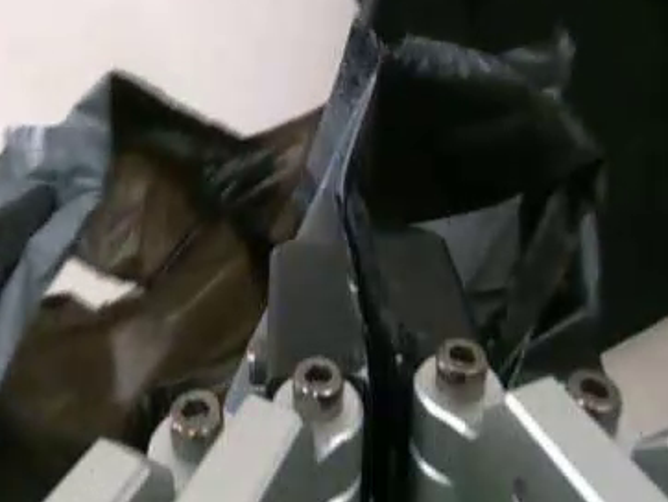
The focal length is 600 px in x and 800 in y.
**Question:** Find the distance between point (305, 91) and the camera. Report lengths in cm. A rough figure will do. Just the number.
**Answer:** 49

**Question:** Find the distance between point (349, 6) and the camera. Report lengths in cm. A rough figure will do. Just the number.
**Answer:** 44

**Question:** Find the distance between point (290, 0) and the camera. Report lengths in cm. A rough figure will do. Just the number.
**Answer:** 46

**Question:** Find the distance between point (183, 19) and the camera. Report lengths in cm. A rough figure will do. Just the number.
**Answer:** 49

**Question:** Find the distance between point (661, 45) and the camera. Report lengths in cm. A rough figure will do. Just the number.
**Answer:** 37

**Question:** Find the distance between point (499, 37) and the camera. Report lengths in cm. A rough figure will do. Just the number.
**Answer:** 39

